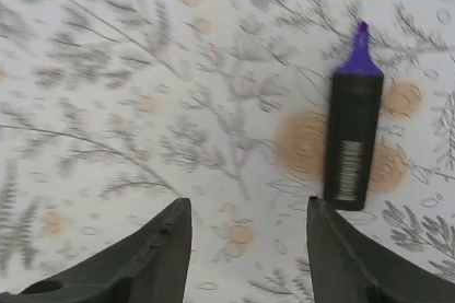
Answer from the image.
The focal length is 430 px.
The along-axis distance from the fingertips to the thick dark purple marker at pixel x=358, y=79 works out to 0.088 metres.
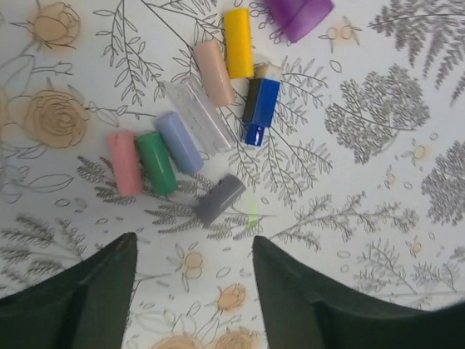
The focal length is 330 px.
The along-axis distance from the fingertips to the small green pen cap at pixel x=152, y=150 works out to 0.037 metres.
